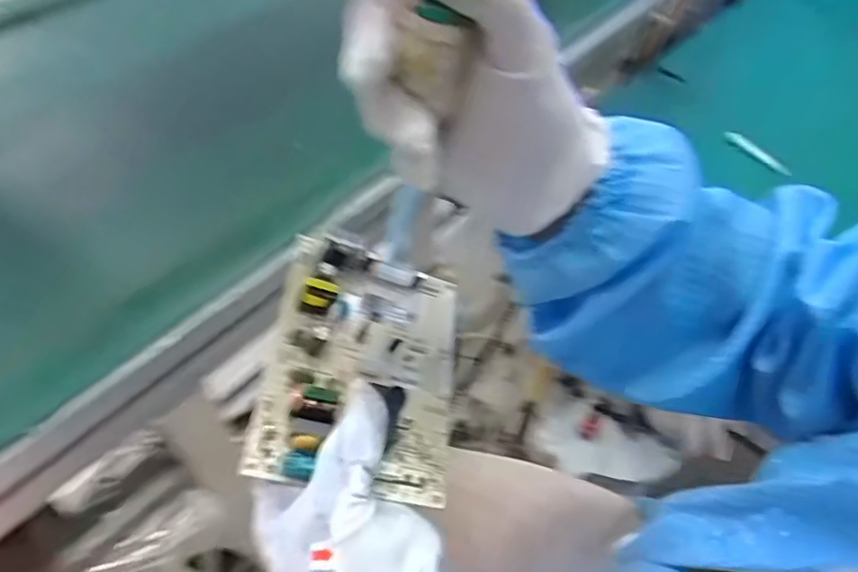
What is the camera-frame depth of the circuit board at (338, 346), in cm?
32.8
